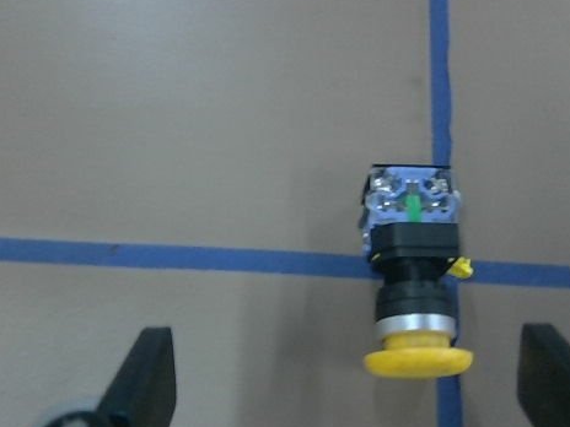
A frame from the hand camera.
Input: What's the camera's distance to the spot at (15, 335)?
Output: The distance from the camera to the spot at (15, 335) comes out to 0.229 m.
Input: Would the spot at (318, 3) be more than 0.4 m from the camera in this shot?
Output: no
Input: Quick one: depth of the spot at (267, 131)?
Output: Looking through the camera, the spot at (267, 131) is about 0.261 m away.
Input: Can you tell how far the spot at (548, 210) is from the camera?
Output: The camera is separated from the spot at (548, 210) by 0.251 m.
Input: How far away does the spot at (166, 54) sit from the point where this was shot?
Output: The spot at (166, 54) lies at roughly 0.273 m from the camera.
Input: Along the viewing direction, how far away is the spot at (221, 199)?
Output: Along the camera's viewing axis, the spot at (221, 199) is 0.250 m out.
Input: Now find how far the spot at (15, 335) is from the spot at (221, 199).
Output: The direct distance between the spot at (221, 199) and the spot at (15, 335) works out to 0.097 m.
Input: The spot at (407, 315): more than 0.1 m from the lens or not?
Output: yes
